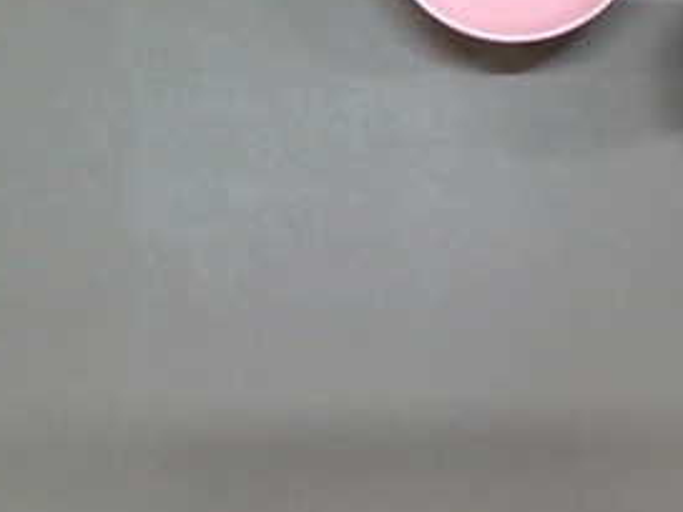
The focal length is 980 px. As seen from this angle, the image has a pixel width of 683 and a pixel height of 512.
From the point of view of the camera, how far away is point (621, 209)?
53.4 cm

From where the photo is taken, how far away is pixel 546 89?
53.6cm

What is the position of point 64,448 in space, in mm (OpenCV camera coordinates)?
(-155, 108, 541)

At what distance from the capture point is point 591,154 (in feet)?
1.755

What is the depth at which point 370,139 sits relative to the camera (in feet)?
1.766

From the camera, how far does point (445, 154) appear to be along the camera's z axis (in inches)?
21.15

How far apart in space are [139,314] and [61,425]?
77 millimetres

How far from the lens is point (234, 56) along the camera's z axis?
21.31 inches

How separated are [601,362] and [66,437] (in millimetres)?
302

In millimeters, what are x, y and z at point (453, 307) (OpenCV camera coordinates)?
(62, 29, 536)

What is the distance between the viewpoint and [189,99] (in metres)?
0.541

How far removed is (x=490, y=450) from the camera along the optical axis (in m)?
0.534

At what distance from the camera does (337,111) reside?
0.539 m

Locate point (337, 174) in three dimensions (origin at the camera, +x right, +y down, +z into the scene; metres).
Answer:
(-0.002, -0.043, 0.539)

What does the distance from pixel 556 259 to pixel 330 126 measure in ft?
0.467

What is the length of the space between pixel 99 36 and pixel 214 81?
0.066 metres

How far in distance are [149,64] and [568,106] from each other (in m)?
0.226

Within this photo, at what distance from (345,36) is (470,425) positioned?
0.727 ft
